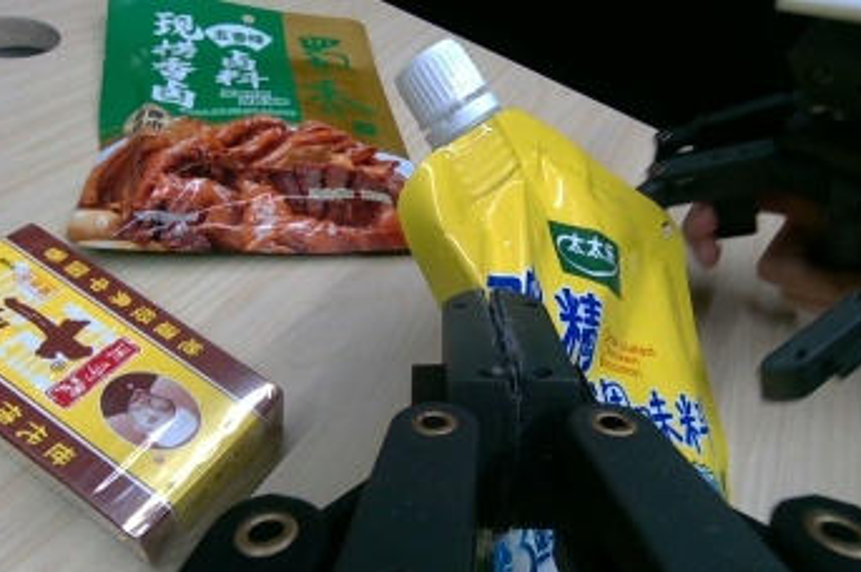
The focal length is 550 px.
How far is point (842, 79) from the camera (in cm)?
17.9
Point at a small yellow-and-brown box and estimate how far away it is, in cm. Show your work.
Pixel: (114, 400)
Edge pixels: (24, 461), (151, 302)
Span in pixels = sqrt((151 - 24)^2 + (461 - 302)^2) = 203 px
Physical span ≈ 6.1 cm
Distance = focal length * physical span / span in pixels = 550 * 6.1 / 203 = 16.5 cm
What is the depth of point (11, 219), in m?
0.229
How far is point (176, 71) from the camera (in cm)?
30.9
